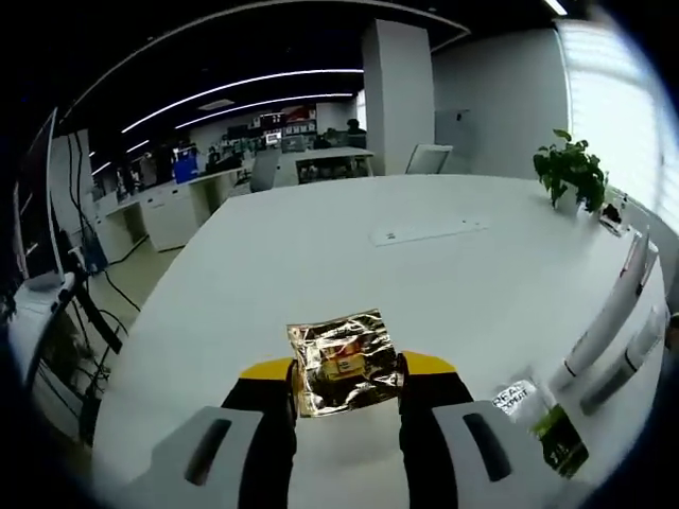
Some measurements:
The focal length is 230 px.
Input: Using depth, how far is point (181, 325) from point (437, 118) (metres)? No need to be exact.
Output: Straight line: 4.00 m.
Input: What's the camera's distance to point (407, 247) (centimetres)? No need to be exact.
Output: Somewhere near 40 cm.
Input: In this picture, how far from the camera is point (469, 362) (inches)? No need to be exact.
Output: Point (469, 362) sits about 7 in away.
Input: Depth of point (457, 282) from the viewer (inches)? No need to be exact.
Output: Estimated at 12 in.
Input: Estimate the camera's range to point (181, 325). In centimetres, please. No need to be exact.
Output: 25 cm, roughly.
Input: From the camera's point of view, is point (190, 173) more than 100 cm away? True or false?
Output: True
